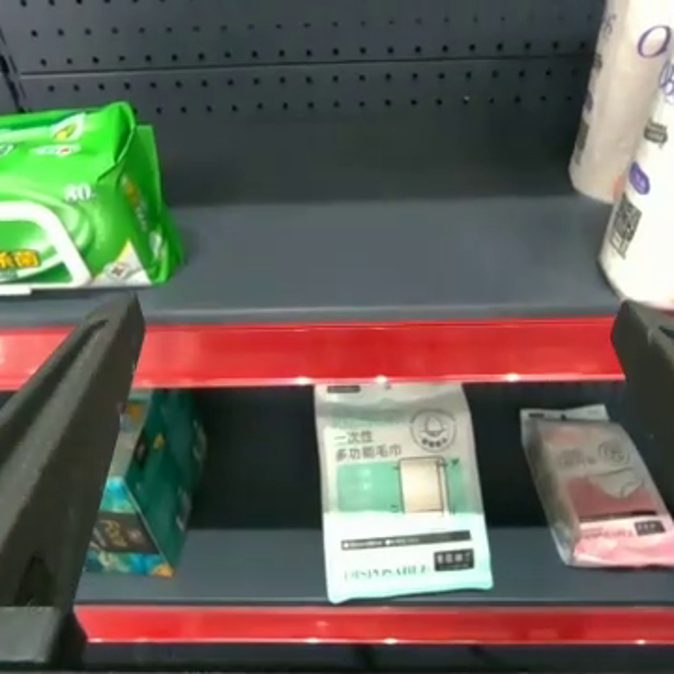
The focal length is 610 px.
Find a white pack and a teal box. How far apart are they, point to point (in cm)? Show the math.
White pack: at (405, 525), depth ≈ 64.2 cm
Teal box: at (156, 468), depth ≈ 61.2 cm
Difference in the image plane ≈ 26.0 cm
Depth difference = 64.2 − 61.2 = 3.0 cm
Distance = √(difference in the image plane² + depth difference²) = √(26.0² + 3.0²) = 26.2 cm
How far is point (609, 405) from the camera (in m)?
0.808
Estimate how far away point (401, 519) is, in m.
0.644
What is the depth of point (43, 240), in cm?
35.0
